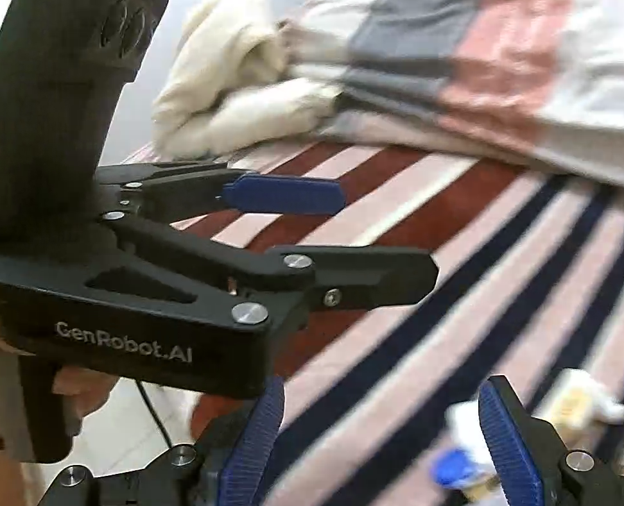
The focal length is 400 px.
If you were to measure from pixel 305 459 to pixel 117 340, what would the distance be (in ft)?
0.851

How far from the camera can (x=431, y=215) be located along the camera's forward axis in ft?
1.566

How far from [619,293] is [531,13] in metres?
0.466

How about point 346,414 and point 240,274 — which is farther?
point 346,414

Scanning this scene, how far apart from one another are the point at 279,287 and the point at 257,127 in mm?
660

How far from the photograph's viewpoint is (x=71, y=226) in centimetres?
11.5

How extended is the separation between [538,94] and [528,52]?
69 mm

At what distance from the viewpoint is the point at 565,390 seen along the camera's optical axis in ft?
0.775

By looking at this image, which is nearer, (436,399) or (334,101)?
(436,399)

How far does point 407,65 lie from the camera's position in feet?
1.872

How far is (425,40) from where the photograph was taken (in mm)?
557

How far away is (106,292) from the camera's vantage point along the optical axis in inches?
3.51

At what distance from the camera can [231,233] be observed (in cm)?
57.3

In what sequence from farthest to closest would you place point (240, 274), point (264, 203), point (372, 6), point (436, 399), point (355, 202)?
1. point (372, 6)
2. point (355, 202)
3. point (436, 399)
4. point (264, 203)
5. point (240, 274)

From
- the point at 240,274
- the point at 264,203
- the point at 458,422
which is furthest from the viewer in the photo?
the point at 458,422

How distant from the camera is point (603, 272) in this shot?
1.091 feet

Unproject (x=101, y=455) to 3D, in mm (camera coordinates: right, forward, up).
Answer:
(-678, 978, -595)

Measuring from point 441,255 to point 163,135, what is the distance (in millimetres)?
653

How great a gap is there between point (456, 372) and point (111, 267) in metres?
0.296

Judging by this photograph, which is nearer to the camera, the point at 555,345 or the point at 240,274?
the point at 240,274

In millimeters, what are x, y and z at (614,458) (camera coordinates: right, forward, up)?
(223, 203, -156)

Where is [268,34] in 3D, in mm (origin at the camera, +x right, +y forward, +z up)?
(-99, 685, 423)

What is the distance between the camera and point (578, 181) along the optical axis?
0.451 metres
